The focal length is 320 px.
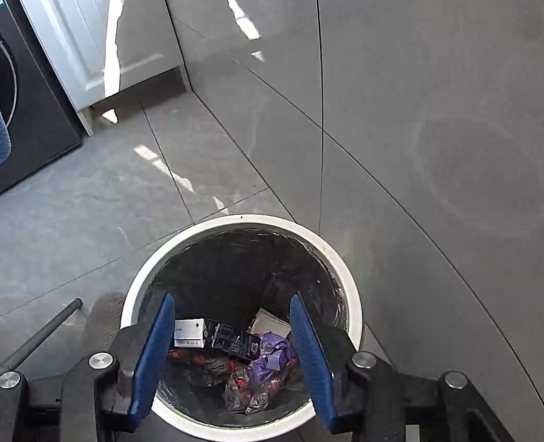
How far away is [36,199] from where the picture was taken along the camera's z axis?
82.5cm

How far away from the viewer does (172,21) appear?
33.53 inches

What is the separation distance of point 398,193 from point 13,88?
1.017 meters

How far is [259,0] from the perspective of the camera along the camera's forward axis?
351mm

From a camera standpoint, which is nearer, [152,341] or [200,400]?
[152,341]

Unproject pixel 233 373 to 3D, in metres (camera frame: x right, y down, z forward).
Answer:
(-0.050, 0.213, 0.411)

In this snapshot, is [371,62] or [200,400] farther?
[200,400]

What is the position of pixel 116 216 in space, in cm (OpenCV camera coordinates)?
(-39.6, -1.2, 75.6)

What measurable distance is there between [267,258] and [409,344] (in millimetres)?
248

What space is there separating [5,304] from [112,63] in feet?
2.619

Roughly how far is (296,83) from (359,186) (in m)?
0.159

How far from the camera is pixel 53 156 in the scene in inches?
35.71

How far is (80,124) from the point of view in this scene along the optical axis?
0.952 metres

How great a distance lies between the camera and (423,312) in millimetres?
352

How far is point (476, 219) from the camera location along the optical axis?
0.222m

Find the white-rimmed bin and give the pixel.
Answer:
(345, 272)

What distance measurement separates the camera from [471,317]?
0.266 metres

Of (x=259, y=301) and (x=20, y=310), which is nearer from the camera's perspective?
(x=259, y=301)
